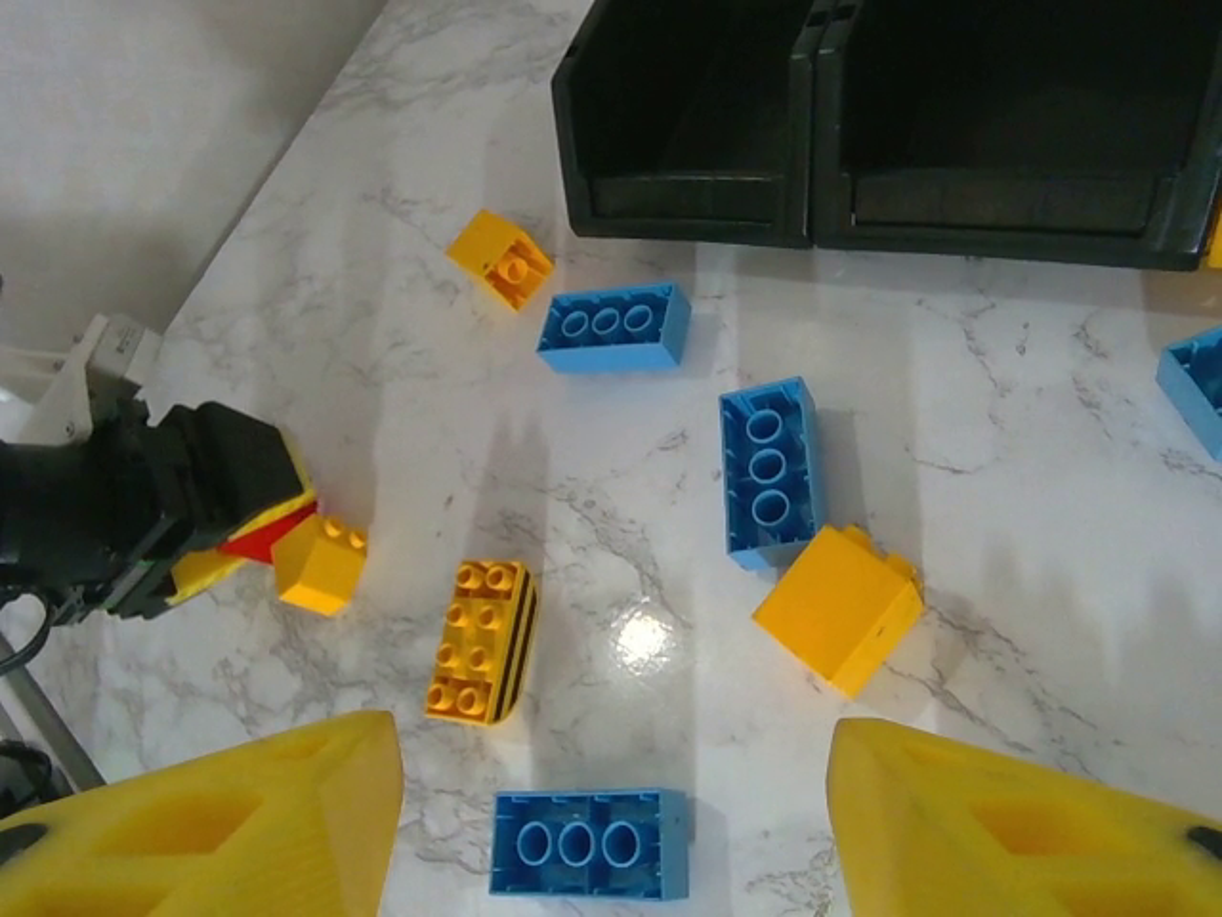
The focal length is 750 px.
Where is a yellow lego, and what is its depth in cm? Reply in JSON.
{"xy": [846, 600], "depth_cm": 22.2}
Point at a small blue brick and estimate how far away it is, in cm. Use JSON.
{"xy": [608, 841], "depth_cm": 23.5}
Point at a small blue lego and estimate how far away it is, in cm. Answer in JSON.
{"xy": [770, 425], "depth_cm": 27.7}
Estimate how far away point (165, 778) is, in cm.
7.2
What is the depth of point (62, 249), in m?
0.57
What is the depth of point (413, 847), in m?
0.29
